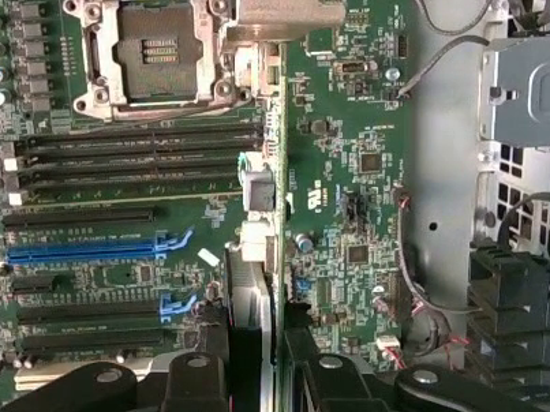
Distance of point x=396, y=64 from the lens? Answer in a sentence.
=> The distance from the camera to point x=396, y=64 is 31.7 centimetres.
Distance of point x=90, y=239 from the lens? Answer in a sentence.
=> The distance from the camera to point x=90, y=239 is 32.1 centimetres.
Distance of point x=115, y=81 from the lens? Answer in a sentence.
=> The distance from the camera to point x=115, y=81 is 29.2 centimetres.
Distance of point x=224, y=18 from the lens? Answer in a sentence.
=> The distance from the camera to point x=224, y=18 is 29.2 centimetres.
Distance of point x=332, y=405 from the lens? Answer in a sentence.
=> The distance from the camera to point x=332, y=405 is 9.1 centimetres.
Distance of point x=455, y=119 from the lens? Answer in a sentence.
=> The distance from the camera to point x=455, y=119 is 34.8 centimetres.
